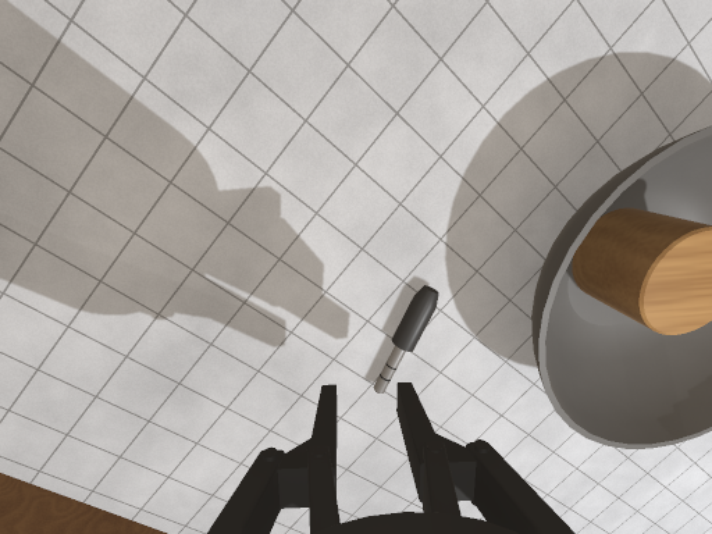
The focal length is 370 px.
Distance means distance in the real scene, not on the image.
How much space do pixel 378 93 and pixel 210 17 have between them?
0.226 feet

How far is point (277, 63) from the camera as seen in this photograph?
146mm

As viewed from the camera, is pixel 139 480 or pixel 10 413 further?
pixel 139 480

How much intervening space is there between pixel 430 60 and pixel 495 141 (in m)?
0.05

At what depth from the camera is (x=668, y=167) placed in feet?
0.55

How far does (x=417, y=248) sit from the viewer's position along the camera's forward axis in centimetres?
18.2

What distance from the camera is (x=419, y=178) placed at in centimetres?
17.0

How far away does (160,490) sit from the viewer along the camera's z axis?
0.679ft

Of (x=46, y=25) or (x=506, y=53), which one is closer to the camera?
(x=46, y=25)

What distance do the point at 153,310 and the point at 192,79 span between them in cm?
10.1

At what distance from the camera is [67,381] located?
17.7cm

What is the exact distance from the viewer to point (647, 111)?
17.6 cm

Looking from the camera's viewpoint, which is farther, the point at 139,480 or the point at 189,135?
the point at 139,480

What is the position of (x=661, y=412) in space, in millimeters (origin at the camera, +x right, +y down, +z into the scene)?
(161, 77, 197)

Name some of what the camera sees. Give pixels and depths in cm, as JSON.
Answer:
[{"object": "plug", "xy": [408, 333], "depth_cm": 18.3}, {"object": "cylinder", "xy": [648, 269], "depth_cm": 15.0}, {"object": "bowl", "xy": [605, 348], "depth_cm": 21.2}]

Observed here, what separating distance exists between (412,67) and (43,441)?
0.25 metres

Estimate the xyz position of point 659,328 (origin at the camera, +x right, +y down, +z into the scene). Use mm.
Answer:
(131, 27, 160)

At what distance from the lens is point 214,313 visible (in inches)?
6.96
